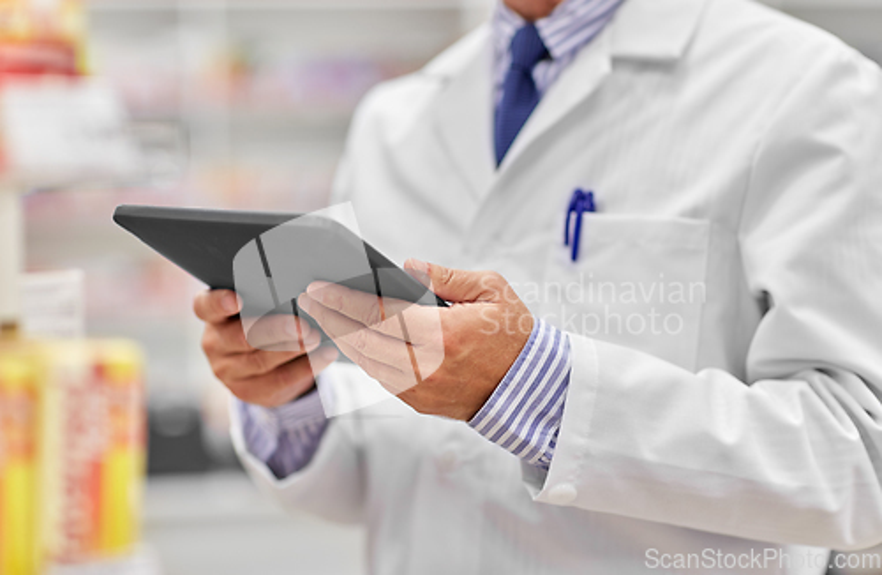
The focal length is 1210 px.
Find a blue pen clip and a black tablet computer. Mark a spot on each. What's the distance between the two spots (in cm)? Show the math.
Blue pen clip: pixel (577, 210), depth ≈ 101.1 cm
Black tablet computer: pixel (269, 254), depth ≈ 83.3 cm
Gap across the image ≈ 23.6 cm
Depth gap = 101.1 − 83.3 = 17.8 cm
Distance = √(gap across the image² + depth gap²) = √(23.6² + 17.8²) = 29.6 cm
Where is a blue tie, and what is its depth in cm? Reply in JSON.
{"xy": [519, 89], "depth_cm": 109.4}
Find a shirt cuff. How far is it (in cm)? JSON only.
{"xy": [530, 399], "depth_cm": 87.3}
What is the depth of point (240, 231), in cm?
82.2
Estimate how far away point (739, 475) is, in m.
0.895
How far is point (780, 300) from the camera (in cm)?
92.4
